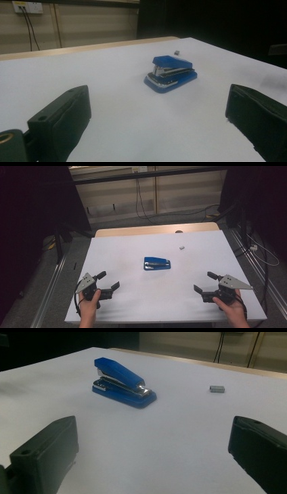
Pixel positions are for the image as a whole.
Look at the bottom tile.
In three-dimensional space, how far apart are the surface at x=121, y=450 and the stapler at x=122, y=383 in cm?
Answer:
13.4 cm.
How far from the camera would you say the surface at x=112, y=460 is in cm?
Answer:
18.4 cm.
Let me know whether the surface at x=274, y=458 is farther from the camera than 3 cm. True or false?
Answer:
True.
Verify: the surface at x=95, y=373 has smaller depth from the camera than the stapler at x=122, y=383. True or false?
Answer:
False.
